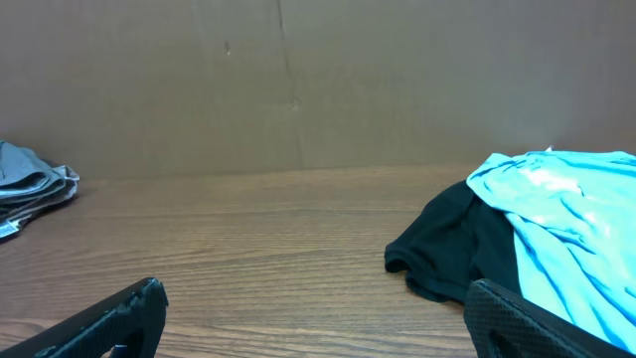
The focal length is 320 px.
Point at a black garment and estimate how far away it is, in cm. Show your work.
Position in the image: (453, 249)
Edge pixels: (385, 251), (513, 235)
Size in pixels = √((513 − 385)² + (251 − 235)²) = 129 px
Physical size ≈ 14.7 cm
Depth = focal length × physical size ÷ size in pixels = 320 × 14.7 ÷ 129 = 36.5 cm
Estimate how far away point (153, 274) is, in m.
0.402
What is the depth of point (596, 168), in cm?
49.1
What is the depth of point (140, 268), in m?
0.415
